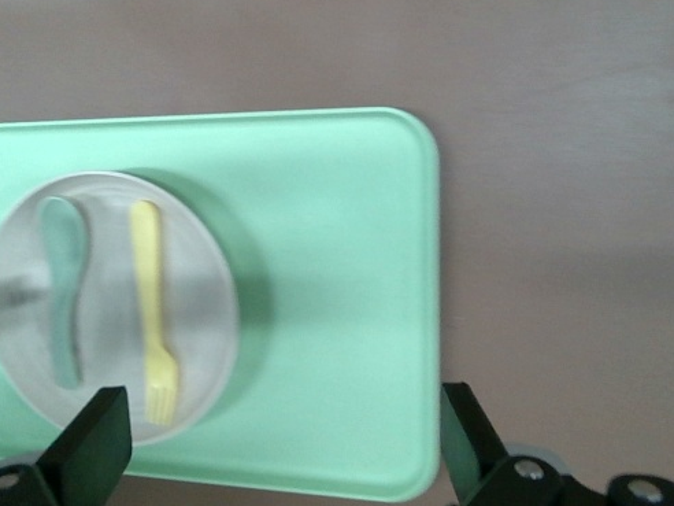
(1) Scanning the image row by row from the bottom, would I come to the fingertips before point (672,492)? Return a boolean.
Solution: false
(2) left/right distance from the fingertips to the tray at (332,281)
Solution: 20 millimeters to the right
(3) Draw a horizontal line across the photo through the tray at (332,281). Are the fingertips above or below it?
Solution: below
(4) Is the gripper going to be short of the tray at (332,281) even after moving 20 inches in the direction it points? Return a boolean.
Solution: false
